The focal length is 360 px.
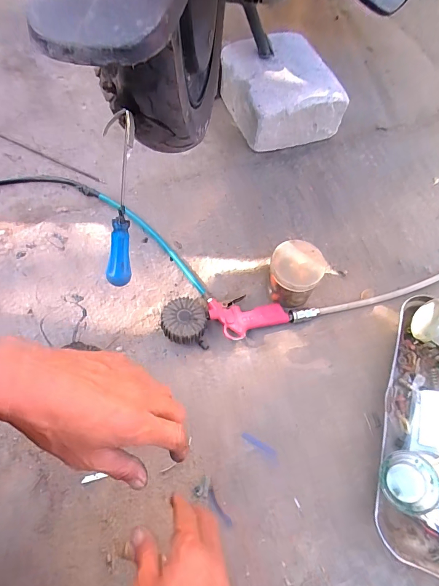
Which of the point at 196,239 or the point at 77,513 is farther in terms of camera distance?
the point at 196,239

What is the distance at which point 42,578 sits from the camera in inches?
16.75

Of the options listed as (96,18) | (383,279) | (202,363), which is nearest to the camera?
(96,18)

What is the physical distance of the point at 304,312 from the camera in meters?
0.582

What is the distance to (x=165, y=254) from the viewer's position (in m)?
0.629

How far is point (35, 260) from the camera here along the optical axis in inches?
23.72

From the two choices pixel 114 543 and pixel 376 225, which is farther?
pixel 376 225

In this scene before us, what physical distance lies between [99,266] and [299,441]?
16.30 inches

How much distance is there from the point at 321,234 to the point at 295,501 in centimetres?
43.5

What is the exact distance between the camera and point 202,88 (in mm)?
469

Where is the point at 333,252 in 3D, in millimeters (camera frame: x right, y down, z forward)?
(206, -74, 650)

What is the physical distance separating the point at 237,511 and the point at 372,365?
28.8 cm

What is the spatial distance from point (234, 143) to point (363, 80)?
396 millimetres

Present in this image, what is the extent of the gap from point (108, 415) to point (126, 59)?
9.25 inches

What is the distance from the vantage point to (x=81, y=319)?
569 millimetres

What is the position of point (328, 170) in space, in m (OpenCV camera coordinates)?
(0.223, -0.251, 0.737)

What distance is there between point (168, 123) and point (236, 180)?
0.385 metres

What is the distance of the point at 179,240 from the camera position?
2.102ft

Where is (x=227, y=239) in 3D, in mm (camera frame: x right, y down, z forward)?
(14, -97, 647)

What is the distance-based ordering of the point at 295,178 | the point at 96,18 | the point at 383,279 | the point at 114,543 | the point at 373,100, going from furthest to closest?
the point at 373,100, the point at 295,178, the point at 383,279, the point at 114,543, the point at 96,18

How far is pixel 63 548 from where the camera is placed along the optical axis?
0.441 meters

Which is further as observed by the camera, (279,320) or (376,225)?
(376,225)

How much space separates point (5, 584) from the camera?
420 millimetres
